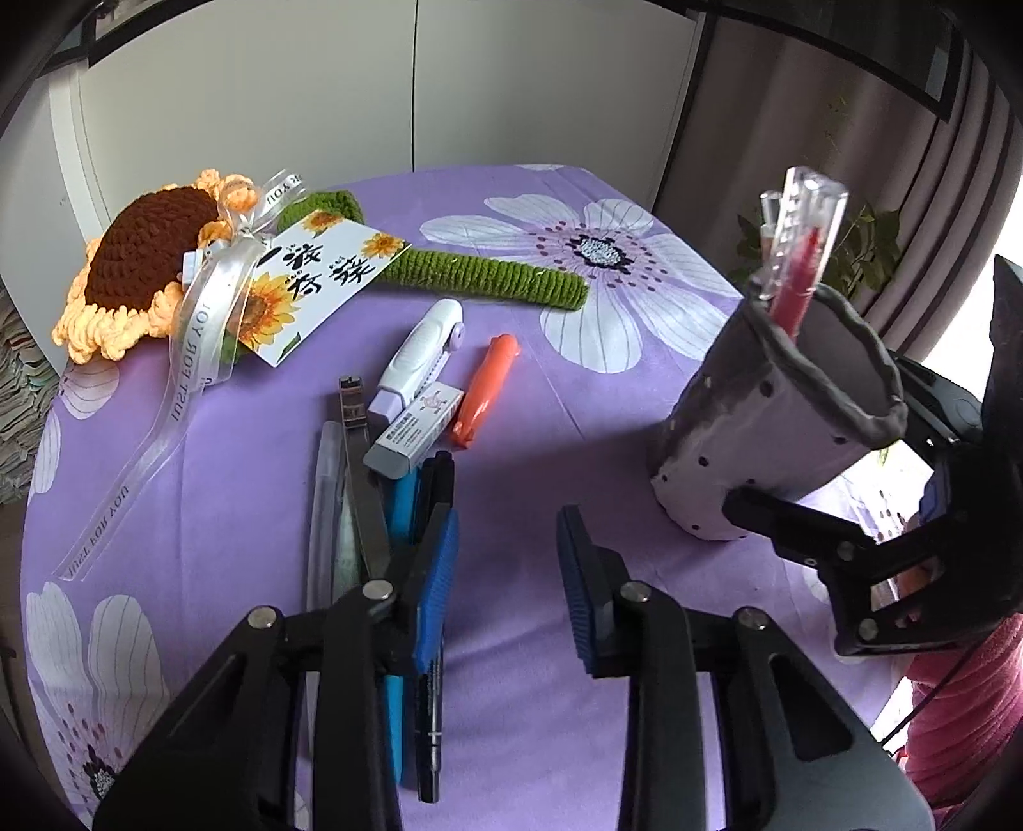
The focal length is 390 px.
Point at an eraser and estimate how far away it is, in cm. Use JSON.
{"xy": [415, 433], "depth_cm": 14.9}
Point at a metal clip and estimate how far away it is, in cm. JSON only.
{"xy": [357, 461], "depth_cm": 14.5}
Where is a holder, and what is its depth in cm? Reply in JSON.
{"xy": [768, 433], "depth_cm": 9.7}
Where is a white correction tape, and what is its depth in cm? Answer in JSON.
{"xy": [417, 355], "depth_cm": 16.6}
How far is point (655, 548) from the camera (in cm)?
14.9
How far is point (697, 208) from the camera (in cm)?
70.0
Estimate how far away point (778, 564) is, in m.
0.14
